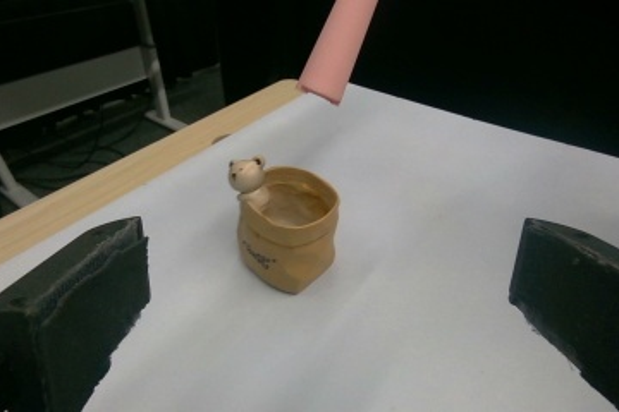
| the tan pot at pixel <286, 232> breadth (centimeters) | 7 |
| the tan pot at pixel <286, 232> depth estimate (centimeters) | 26 |
